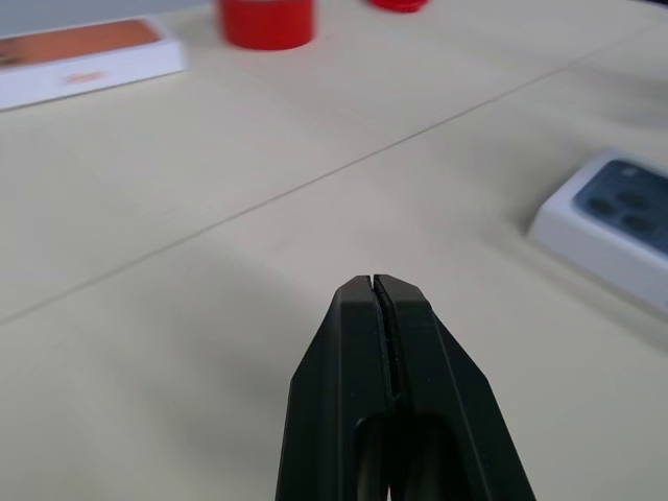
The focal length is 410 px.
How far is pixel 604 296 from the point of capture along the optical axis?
21.5 centimetres

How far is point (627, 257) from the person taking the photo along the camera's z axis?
20.2 cm

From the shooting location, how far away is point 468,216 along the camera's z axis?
9.91 inches

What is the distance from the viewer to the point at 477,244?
0.237m

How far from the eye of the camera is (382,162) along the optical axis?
0.946ft

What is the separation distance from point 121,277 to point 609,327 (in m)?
0.247

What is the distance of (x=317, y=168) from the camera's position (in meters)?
0.283

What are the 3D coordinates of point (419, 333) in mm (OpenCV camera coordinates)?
(14, 13, 68)

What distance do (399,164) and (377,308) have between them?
0.743 feet

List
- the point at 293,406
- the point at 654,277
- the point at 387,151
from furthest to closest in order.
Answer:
the point at 387,151 > the point at 654,277 > the point at 293,406

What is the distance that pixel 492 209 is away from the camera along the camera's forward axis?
10.11 inches

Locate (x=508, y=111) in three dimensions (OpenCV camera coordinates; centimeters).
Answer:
(14.6, -11.8, 34.2)

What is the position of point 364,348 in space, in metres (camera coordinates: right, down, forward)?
(0.005, 0.015, 0.065)

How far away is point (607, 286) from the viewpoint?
0.214 meters

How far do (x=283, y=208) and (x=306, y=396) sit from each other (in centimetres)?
20.0

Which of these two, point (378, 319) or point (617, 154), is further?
point (617, 154)

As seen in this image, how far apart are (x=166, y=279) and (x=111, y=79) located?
0.767 ft

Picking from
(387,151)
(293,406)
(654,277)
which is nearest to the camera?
(293,406)

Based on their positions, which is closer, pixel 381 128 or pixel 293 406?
pixel 293 406

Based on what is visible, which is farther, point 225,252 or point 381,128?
point 381,128

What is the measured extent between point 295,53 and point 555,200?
0.974ft

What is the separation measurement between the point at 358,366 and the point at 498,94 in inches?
14.44

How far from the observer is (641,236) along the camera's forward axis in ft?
0.672
